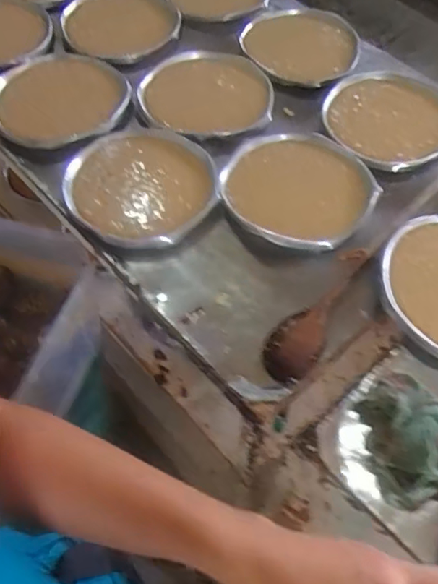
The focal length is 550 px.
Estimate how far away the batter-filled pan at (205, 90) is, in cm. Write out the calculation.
Opposite edges: (136, 95), (274, 95)
Real size ≈ 21.1 cm
Apparent size = 274 − 136 = 138 px
Depth = focal length × real size ÷ apparent size = 550 × 21.1 ÷ 138 = 84.1 cm
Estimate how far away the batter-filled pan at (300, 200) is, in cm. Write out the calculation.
Opposite edges: (220, 193), (381, 193)
Real size ≈ 21.8 cm
Apparent size = 381 − 220 = 161 px
Depth = focal length × real size ÷ apparent size = 550 × 21.8 ÷ 161 = 74.5 cm
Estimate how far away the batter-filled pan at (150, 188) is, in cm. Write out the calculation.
Opposite edges: (62, 188), (217, 188)
Real size ≈ 20.6 cm
Apparent size = 217 − 62 = 155 px
Depth = focal length × real size ÷ apparent size = 550 × 20.6 ÷ 155 = 73.1 cm
